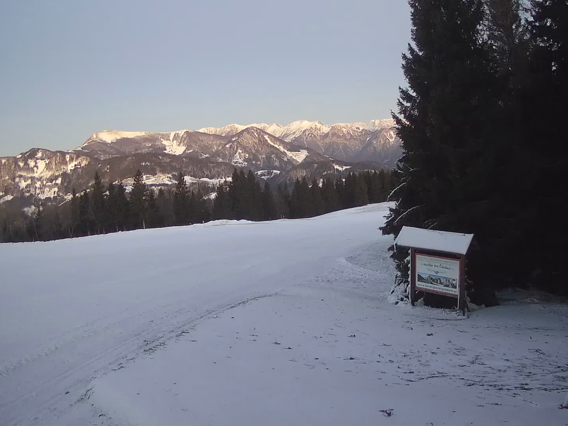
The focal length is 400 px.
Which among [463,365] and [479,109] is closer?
[463,365]

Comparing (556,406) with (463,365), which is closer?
(556,406)

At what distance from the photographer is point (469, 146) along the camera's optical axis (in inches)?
492

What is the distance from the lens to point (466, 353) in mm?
8971

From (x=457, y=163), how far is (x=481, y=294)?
4.43m

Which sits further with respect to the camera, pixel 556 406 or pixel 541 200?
pixel 541 200

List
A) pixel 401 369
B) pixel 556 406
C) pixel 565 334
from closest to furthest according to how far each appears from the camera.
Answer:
1. pixel 556 406
2. pixel 401 369
3. pixel 565 334

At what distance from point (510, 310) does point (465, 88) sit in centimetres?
731

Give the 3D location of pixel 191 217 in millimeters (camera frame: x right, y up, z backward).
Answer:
(-15465, -829, -68529)

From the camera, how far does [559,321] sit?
11028 mm

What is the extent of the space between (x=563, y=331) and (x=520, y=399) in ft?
17.6

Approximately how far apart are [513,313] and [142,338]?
34.9 feet

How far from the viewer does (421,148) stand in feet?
45.9

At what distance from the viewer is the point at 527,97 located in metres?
12.0

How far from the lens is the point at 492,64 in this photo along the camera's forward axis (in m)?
13.8

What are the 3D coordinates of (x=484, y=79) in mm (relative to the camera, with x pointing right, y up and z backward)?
(6684, 4432, -13203)

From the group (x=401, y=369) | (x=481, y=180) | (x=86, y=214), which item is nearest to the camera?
(x=401, y=369)

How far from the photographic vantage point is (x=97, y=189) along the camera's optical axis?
6217 centimetres

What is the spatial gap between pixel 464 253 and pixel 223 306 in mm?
7671

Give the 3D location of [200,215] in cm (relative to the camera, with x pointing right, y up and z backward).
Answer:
(-1450, -52, -7156)

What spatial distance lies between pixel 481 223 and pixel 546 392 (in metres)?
7.19

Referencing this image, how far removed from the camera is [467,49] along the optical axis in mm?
13333

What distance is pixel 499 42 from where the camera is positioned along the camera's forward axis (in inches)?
625
